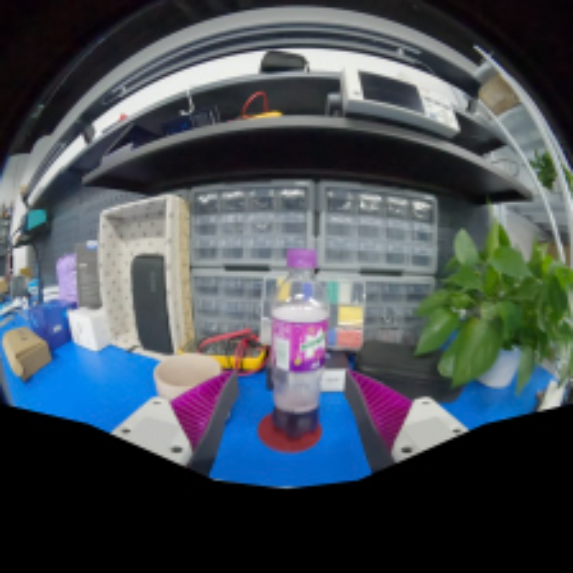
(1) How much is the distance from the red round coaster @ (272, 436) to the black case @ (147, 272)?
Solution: 37.7 cm
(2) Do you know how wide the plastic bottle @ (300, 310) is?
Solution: 5.0 cm
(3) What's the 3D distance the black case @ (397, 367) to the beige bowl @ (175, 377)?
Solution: 34.4 cm
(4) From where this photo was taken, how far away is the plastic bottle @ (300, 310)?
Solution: 20.3 cm
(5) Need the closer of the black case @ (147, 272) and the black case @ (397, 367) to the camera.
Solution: The black case @ (397, 367)
